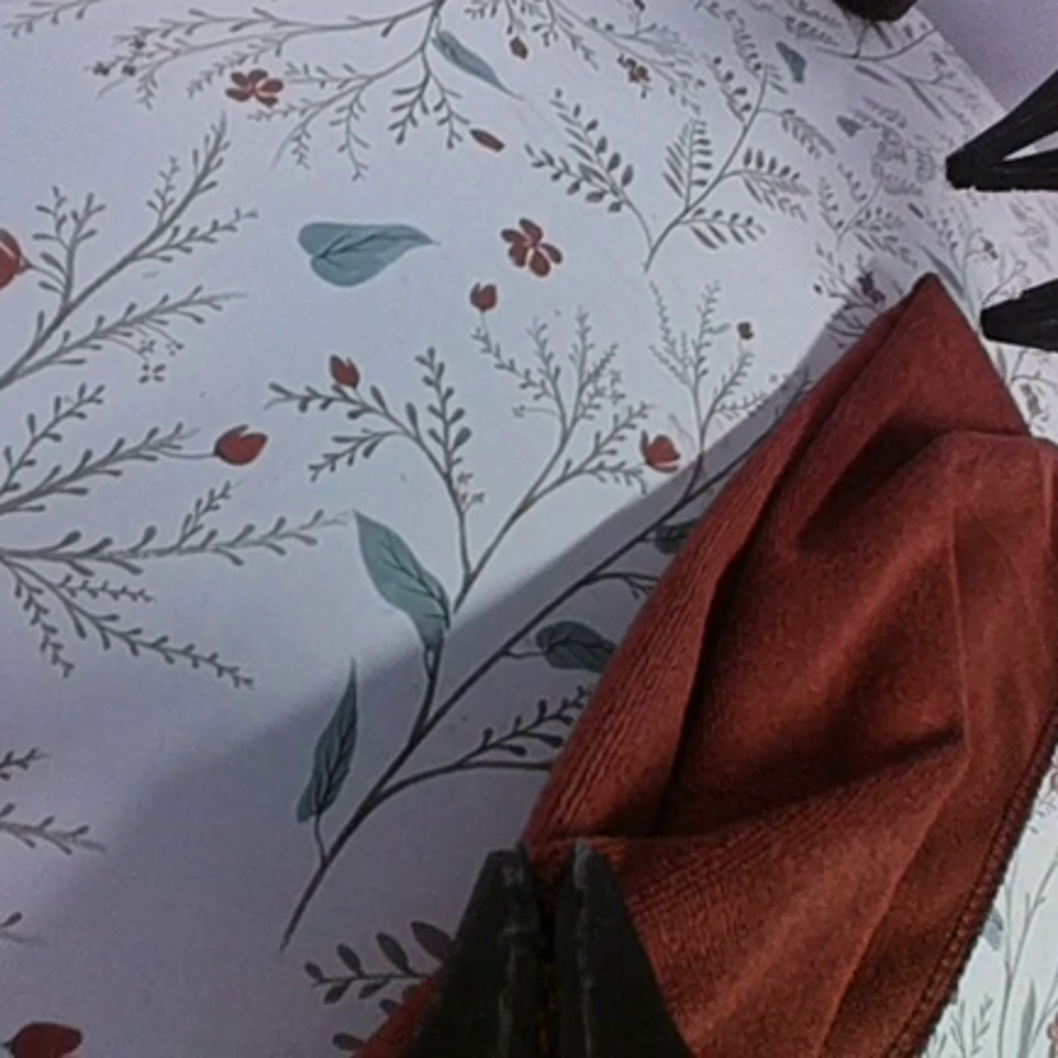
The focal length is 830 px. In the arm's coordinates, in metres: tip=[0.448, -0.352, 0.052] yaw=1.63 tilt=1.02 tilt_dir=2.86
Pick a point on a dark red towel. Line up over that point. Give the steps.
Dark red towel: pixel (803, 764)
Where the gripper would land: (419, 874)
Gap right in the picture ~ 0.075 m
Gap up in the picture ~ 0.021 m
Picture right, in the arm's axes = (cos(yaw), sin(yaw)) = (cos(1.63), sin(1.63)) = (-0.059, 0.998)
Picture up, in the arm's axes = (-sin(yaw), cos(yaw)) = (-0.998, -0.059)
Move = gap right * picture right + gap up * picture up = 0.075 * (-0.059, 0.998) + 0.021 * (-0.998, -0.059) = (-0.025, 0.074) m
Goal = tip + move = (0.448, -0.352) + (-0.025, 0.074) = (0.423, -0.278) m
Length of the move = sqrt((-0.025)**2 + 0.074**2) = 0.078 m
Already lined up (within 0.02 m)? 0.078 >= 0.02, so no
